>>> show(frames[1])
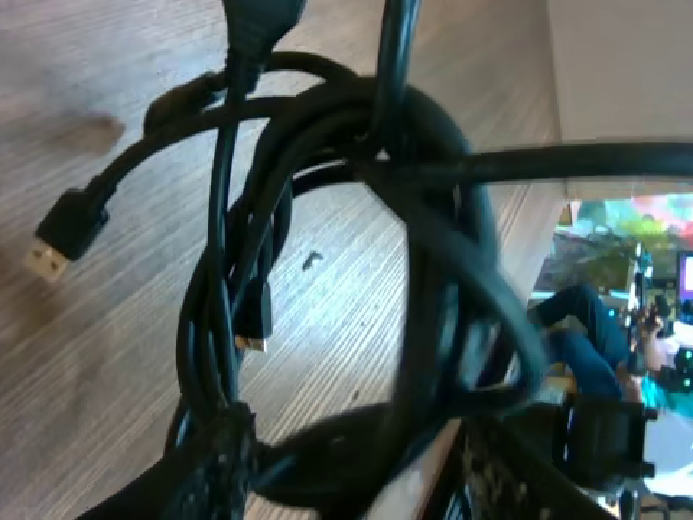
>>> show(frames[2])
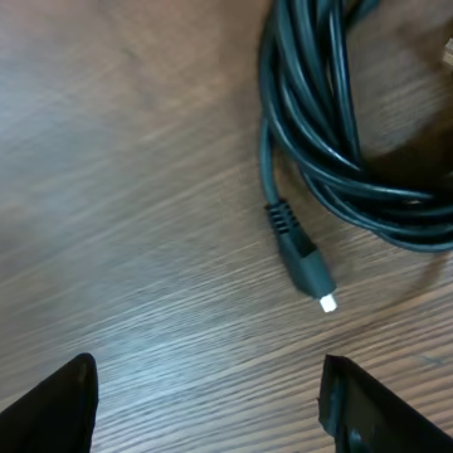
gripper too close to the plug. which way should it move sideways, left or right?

left

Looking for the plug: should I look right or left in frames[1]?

left

